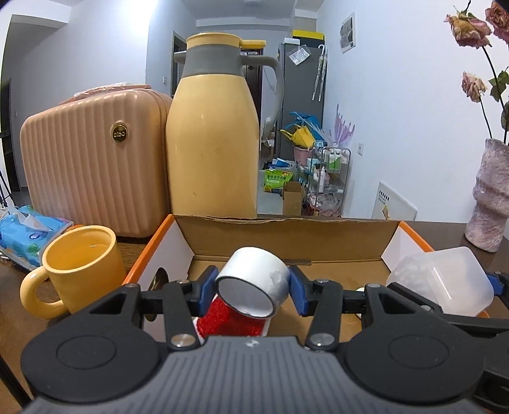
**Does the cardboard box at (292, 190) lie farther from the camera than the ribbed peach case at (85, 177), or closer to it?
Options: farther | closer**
farther

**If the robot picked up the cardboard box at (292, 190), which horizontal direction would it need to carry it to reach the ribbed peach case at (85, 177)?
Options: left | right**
left

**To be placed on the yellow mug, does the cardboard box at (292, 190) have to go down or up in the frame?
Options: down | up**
down

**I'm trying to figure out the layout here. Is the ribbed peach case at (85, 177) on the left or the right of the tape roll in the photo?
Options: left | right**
left

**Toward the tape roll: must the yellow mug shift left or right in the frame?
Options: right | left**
right

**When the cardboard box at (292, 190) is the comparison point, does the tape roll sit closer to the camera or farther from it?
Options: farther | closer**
closer

